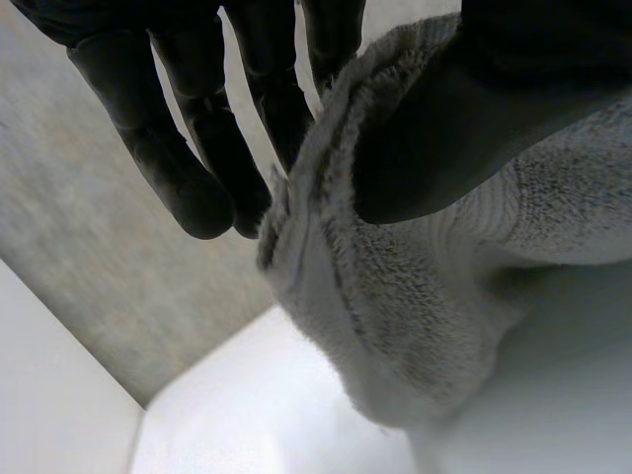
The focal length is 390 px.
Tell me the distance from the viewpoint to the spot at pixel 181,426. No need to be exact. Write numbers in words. fifty-one centimetres
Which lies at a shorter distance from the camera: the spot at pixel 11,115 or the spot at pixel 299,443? the spot at pixel 299,443
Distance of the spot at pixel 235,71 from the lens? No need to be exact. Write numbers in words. sixty-three centimetres
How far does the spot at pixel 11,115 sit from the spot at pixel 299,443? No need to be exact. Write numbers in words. fifty-nine centimetres
